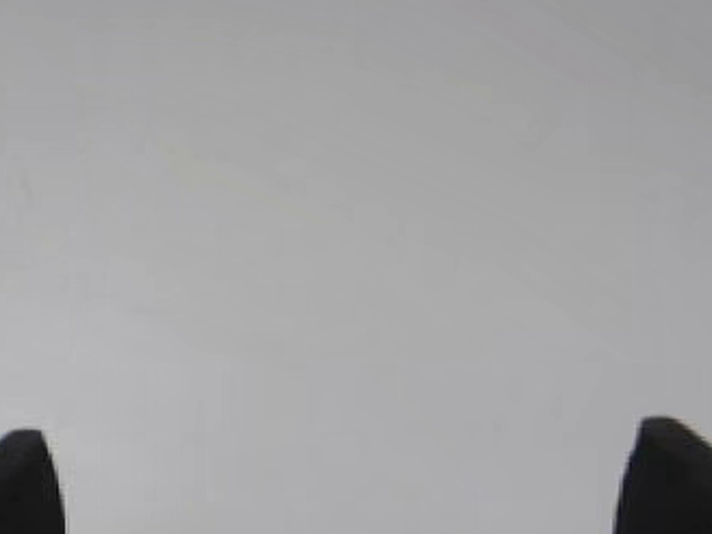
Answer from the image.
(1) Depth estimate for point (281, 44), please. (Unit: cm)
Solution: 33.8
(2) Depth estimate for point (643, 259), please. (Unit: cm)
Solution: 31.9
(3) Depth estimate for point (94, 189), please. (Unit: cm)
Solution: 31.7
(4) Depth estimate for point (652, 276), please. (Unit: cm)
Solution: 31.8
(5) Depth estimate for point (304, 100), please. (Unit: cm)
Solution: 33.1
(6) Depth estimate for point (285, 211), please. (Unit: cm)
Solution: 31.8
